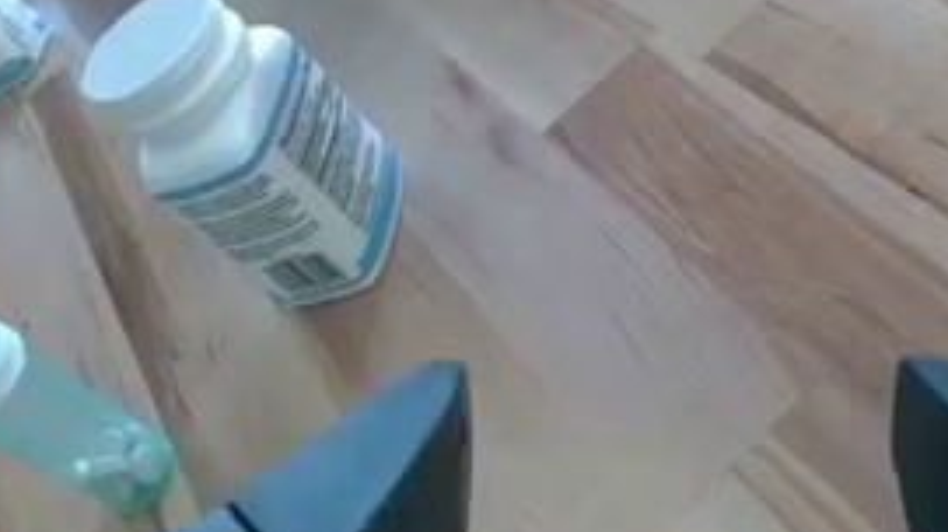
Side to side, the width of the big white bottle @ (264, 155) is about 51 millimeters.
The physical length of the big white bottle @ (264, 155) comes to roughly 93 millimeters.
